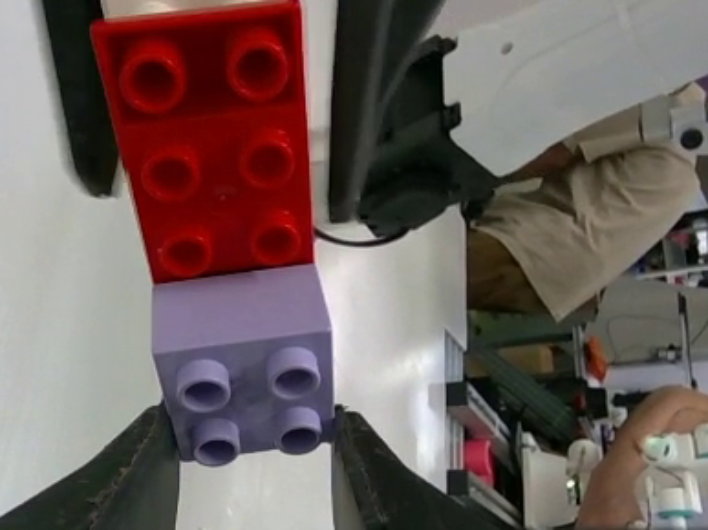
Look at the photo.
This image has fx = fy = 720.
How wide is the purple brick at (244,359) where the fingers would close on it? 3.0 cm.
What distance separates the purple brick at (244,359) from the camera? 12.4 cm.
Could you estimate how far the red brick at (216,136) is from the camera? 11.8 cm.
